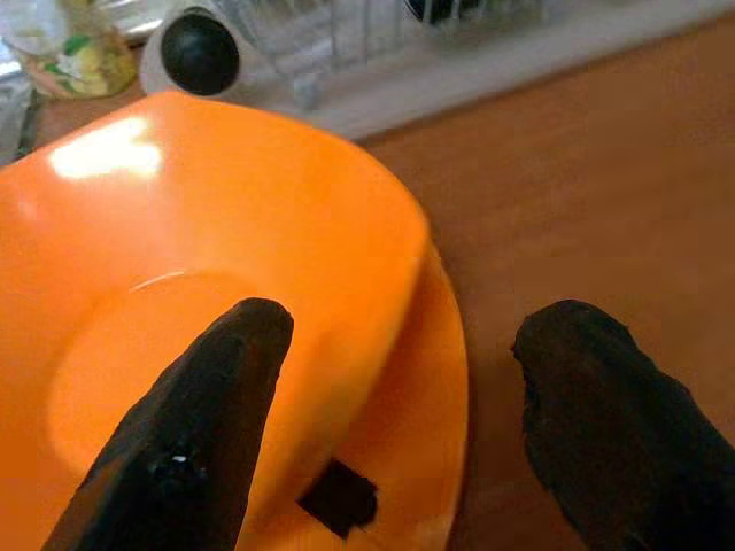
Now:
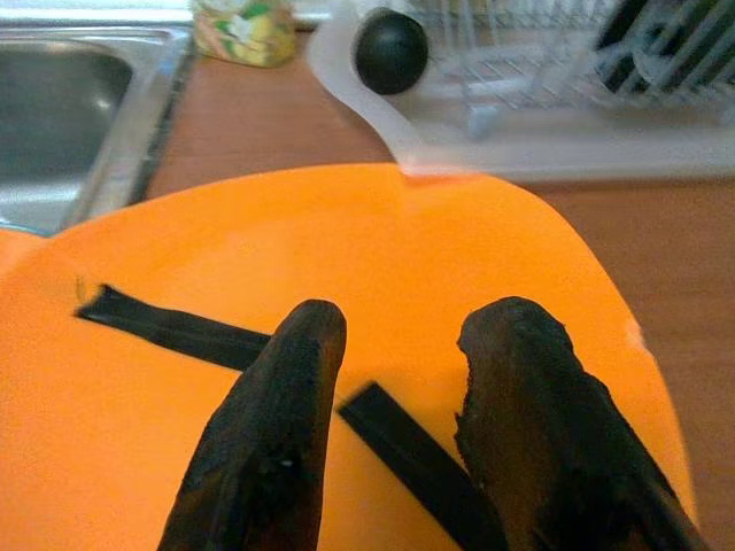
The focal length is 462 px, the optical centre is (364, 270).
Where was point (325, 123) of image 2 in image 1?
hidden
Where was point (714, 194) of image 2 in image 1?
[526, 96]
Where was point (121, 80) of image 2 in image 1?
out of view
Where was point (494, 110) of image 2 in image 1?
[313, 79]
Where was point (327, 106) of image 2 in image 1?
hidden
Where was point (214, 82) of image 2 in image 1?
[63, 125]
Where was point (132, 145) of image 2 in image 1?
out of view
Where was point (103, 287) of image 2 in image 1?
out of view
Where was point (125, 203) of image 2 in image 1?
out of view
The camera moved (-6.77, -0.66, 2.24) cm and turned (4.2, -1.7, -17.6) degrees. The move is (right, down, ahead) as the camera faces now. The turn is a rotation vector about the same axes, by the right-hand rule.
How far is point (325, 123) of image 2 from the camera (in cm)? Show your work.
Match in image 1: hidden, so can't triangulate
Depth ≈ 30.4 cm
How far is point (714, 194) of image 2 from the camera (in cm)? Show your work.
Match in image 1: (526, 96)
Lens distortion: small
With the camera's turn undone = (526, 96) rotated by (-4.2, 1.7, 17.6) degrees = (578, 189)
Shift in x = 578 - 714 = -136 px
Pixels from centre = 578 - 364 = 214 px
Depth = (focal length * move right - pixels from centre * move ahead) / shift = (462 * (-6.77) - 214 * 2.24) / (-136) = (-3127.74 - 479.36) / (-136) = -3607.1 / (-136) = 26.5 cm
